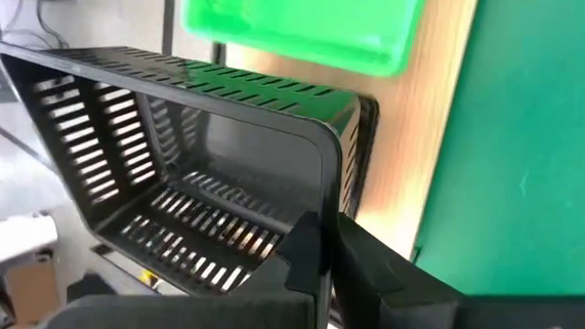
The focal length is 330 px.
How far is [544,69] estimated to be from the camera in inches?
8.69

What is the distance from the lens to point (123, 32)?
5.685ft

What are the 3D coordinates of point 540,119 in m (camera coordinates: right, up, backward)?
(0.172, 0.031, -0.227)

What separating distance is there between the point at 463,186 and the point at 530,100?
0.075 meters

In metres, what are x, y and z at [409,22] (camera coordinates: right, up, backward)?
(0.055, 0.067, -0.157)

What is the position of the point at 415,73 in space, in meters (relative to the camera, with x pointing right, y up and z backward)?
(0.082, 0.060, -0.221)

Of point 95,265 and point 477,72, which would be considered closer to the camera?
point 477,72

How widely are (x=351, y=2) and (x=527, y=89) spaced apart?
136mm

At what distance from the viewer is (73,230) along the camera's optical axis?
248.1 centimetres

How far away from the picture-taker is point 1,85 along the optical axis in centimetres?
203.9

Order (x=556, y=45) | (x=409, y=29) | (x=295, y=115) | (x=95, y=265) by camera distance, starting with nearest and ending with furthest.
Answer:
(x=295, y=115), (x=409, y=29), (x=556, y=45), (x=95, y=265)

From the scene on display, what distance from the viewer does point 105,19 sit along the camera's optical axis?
1.794 metres

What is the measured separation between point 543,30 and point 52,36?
102.83 inches

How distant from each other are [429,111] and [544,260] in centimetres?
14.5

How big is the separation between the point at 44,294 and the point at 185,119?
3.475 meters

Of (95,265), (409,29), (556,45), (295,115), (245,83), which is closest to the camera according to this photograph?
(295,115)

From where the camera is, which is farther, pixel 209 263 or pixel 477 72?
pixel 477 72

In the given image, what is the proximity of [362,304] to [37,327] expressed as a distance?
3.216 m

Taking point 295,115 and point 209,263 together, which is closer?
point 295,115

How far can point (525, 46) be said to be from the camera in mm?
224

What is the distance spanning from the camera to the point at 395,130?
23.4cm

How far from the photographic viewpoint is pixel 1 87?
78.87 inches

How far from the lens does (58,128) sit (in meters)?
0.181
